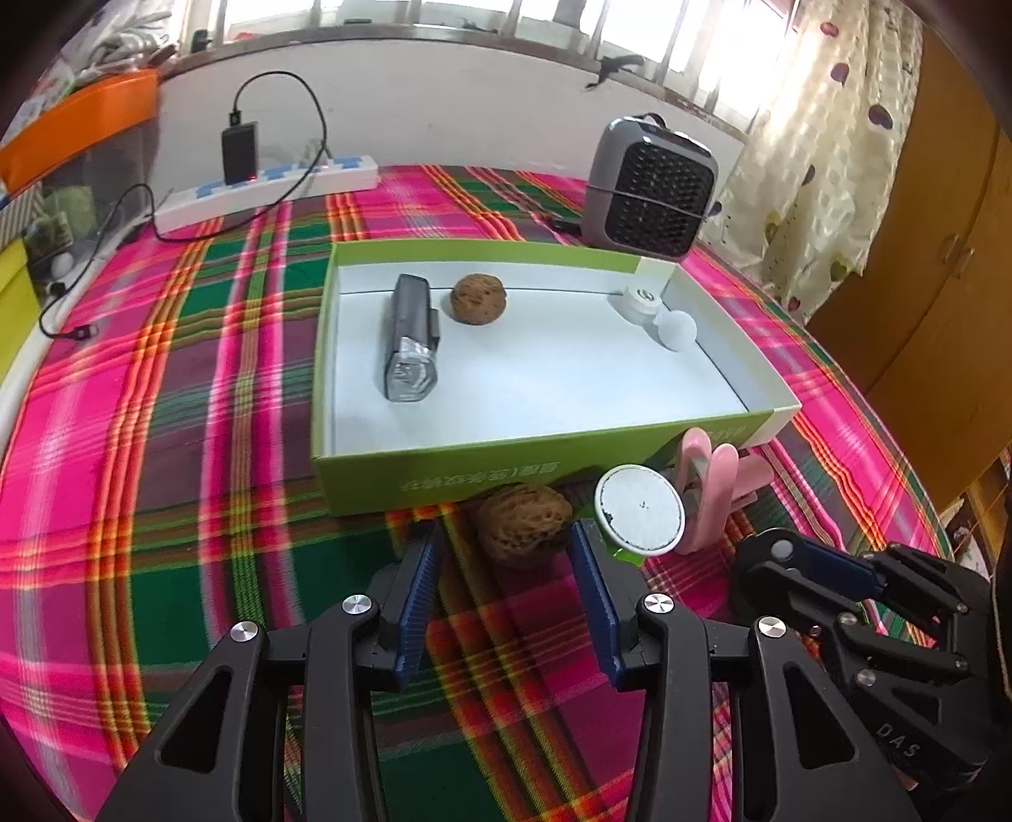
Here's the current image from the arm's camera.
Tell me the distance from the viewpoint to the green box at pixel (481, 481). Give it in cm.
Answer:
13.4 centimetres
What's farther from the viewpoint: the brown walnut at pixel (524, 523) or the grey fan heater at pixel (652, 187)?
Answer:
The grey fan heater
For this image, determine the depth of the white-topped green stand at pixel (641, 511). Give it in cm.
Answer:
11.9 centimetres
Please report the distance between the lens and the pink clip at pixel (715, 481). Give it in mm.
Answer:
128 millimetres
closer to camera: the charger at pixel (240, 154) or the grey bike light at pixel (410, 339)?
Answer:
The grey bike light
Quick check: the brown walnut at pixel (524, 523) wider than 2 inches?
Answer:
No
